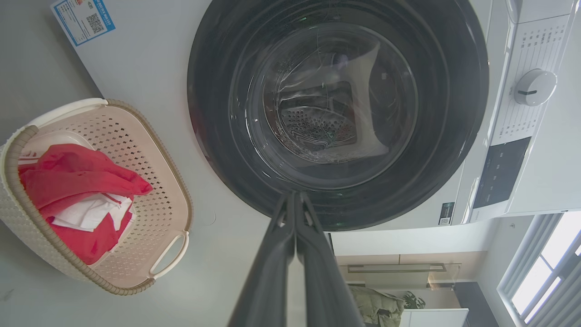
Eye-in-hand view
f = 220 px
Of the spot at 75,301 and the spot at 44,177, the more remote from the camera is the spot at 75,301.
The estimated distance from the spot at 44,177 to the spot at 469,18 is 50.8 centimetres.
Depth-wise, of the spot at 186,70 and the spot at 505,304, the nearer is the spot at 186,70.
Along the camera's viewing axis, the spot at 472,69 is 25.5 centimetres out.
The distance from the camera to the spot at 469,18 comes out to 22.9 centimetres.
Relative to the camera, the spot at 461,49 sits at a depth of 24.9 centimetres.
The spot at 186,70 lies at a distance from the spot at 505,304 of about 325.3 centimetres.
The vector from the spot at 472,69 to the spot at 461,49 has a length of 2.7 centimetres.
